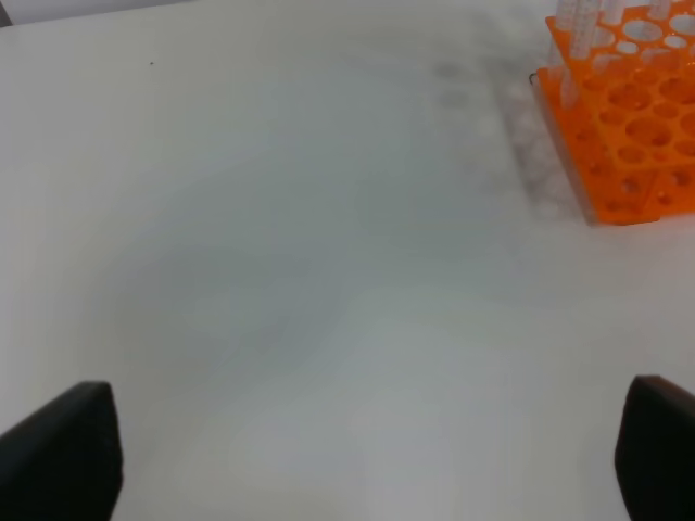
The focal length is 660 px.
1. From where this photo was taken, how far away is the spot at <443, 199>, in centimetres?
About 44.3 centimetres from the camera.
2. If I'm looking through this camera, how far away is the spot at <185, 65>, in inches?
The camera is 21.4 inches from the spot at <185, 65>.
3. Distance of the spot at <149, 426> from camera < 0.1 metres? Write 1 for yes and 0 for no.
0
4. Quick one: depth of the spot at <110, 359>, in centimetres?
About 36.9 centimetres from the camera.
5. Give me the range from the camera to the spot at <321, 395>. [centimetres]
Around 35.2 centimetres.
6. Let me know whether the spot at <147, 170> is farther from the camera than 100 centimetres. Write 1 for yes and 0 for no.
0
